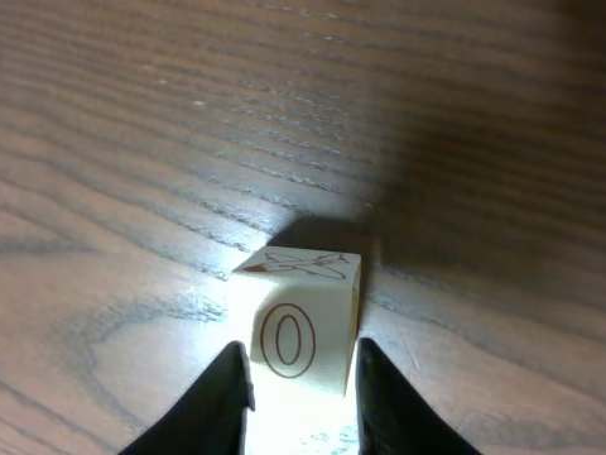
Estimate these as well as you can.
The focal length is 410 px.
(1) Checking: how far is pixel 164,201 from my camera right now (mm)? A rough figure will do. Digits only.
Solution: 133
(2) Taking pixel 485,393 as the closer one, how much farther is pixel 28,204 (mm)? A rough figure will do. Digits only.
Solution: 23
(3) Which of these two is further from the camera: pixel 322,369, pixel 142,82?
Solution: pixel 142,82
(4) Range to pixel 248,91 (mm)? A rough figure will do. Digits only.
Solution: 121
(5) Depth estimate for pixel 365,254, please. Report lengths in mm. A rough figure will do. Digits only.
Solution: 122
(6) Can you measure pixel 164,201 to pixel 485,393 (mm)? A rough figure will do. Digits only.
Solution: 115
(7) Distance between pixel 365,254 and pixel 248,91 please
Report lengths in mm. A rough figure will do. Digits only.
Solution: 59
